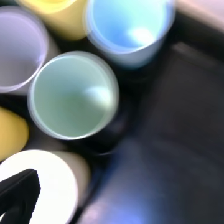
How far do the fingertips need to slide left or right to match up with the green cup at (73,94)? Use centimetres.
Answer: left 7.7 cm
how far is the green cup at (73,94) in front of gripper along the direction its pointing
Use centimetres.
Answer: roughly 14.9 cm
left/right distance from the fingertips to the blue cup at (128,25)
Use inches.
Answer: left 0.5 in
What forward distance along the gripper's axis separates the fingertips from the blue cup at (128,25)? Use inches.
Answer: roughly 7.1 in
